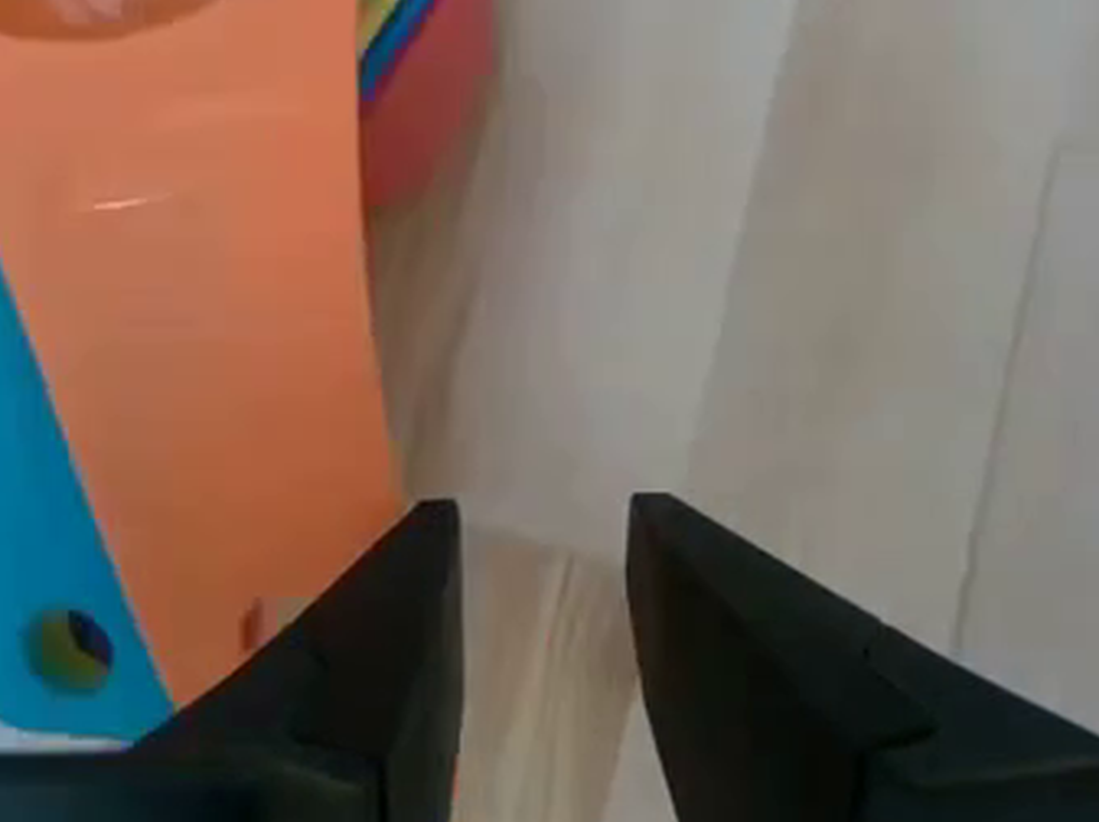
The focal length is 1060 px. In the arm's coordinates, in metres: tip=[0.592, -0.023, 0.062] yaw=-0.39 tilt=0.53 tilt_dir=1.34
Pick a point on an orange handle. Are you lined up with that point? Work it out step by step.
Orange handle: pixel (321, 530)
Spot straight below the gripper: (543, 543)
Gap right in the picture ≈ -0.022 m
Gap up in the picture ≈ 0.001 m
Picture right, in the arm's axes = (cos(yaw), sin(yaw)) = (cos(-0.39), sin(-0.39)) = (0.925, -0.380)
Picture up, in the arm's axes = (-sin(yaw), cos(yaw)) = (0.380, 0.925)
Move = gap right × picture right + gap up × picture up = -0.022 × (0.925, -0.380) + 0.001 × (0.380, 0.925) = (-0.020, 0.009) m
New position = tip + move = (0.592, -0.023) + (-0.020, 0.009) = (0.572, -0.014) m
Distance to move = √((-0.020)² + 0.009²) = 0.022 m
Lined up (within 0.02 m)? 0.022 ≥ 0.02, so no
